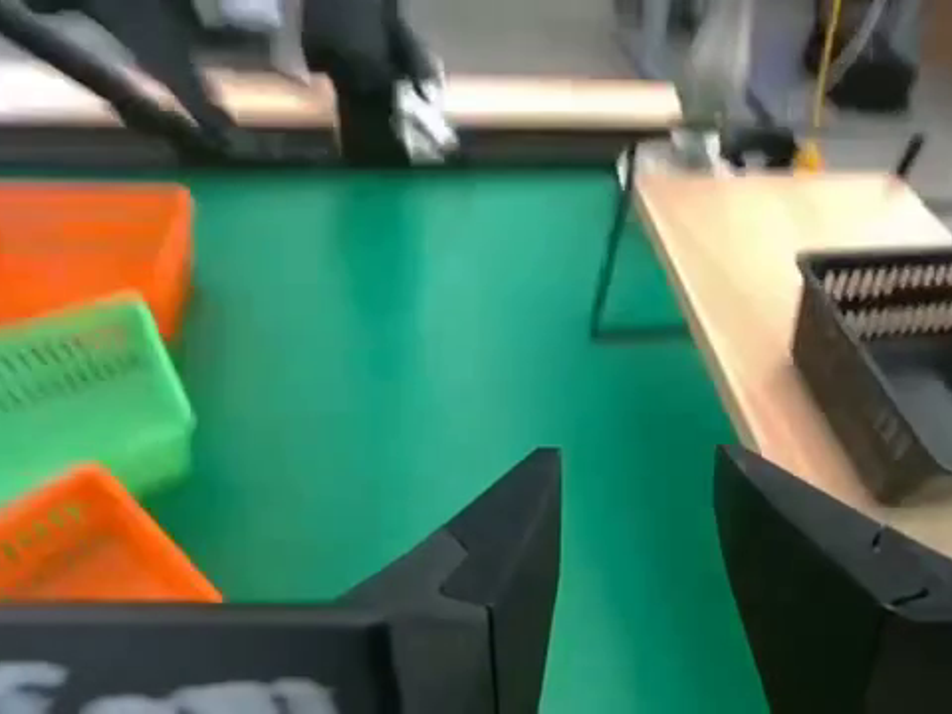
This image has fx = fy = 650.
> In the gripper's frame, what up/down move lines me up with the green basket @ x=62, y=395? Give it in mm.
101 down
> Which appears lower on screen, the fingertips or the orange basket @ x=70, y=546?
the orange basket @ x=70, y=546
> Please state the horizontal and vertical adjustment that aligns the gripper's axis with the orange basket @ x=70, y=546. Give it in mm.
264 to the left, 142 down
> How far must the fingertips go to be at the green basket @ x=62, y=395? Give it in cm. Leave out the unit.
43.5
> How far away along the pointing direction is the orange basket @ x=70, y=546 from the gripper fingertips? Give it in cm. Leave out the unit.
17.1
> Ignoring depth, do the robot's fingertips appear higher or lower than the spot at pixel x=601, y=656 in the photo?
higher
